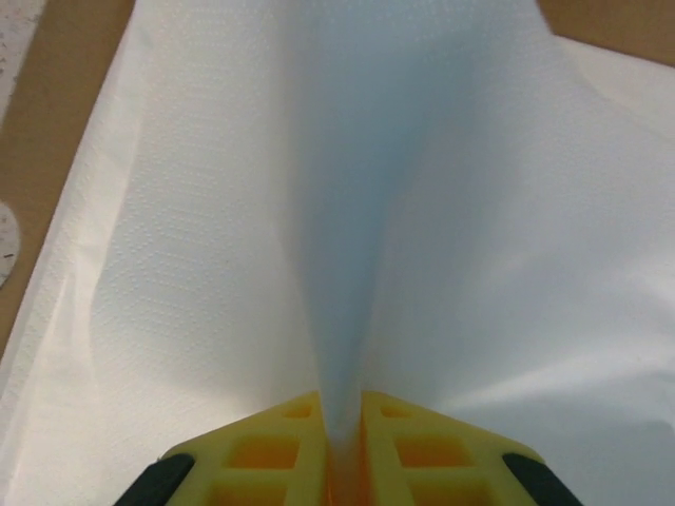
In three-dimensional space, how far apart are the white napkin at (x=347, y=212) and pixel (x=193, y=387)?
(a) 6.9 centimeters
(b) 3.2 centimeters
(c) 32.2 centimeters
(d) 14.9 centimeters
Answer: (a)
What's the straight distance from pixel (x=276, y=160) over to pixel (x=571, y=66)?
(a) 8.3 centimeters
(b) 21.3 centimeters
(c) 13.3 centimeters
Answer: (a)
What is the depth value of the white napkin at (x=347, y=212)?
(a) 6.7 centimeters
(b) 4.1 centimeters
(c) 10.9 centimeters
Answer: (c)
